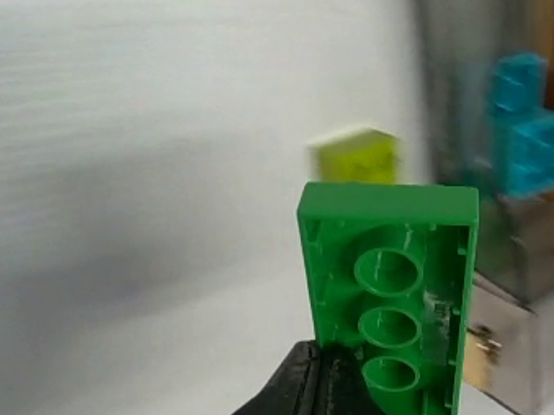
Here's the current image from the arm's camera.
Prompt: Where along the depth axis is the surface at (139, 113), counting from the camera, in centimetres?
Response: 23.4 cm

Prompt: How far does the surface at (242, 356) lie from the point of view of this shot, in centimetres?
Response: 28.7 cm

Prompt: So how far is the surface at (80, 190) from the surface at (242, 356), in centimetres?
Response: 10.5 cm

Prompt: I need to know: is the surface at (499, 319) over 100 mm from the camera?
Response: Yes

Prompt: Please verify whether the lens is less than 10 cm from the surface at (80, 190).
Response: No

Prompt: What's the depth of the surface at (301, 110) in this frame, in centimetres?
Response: 26.7 cm

